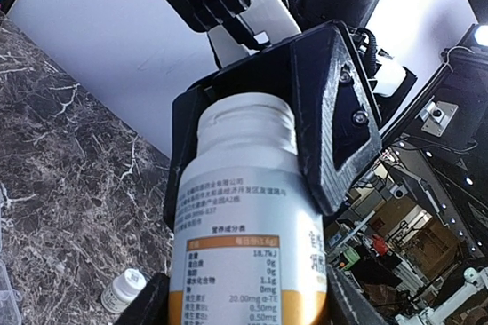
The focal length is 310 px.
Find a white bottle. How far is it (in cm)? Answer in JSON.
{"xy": [249, 276], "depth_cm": 6.7}
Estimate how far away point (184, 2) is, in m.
0.134
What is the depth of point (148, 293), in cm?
7.6
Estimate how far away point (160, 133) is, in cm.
72.2
